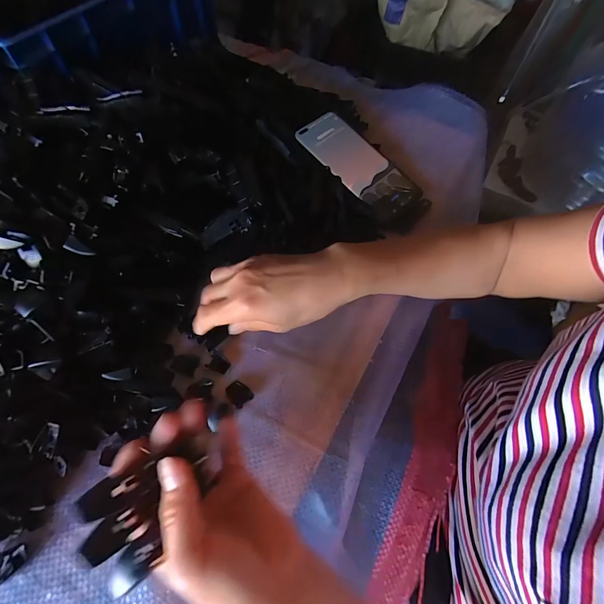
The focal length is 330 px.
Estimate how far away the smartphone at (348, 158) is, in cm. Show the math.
Edges: (326, 113), (414, 193)
True size across the view ~ 14.5 cm
Size in the image = sqrt((414 - 326)**2 + (193 - 113)**2) = 119 px
Depth = focal length * true size / size in the image = 330 * 14.5 / 119 = 40.2 cm
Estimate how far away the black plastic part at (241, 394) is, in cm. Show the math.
Edges: (230, 383), (246, 403)
True size across the view ~ 2.3 cm
Size in the image = sqrt((246 - 230)**2 + (403 - 383)**2) = 26 px
Depth = focal length * true size / size in the image = 330 * 2.3 / 26 = 29.2 cm
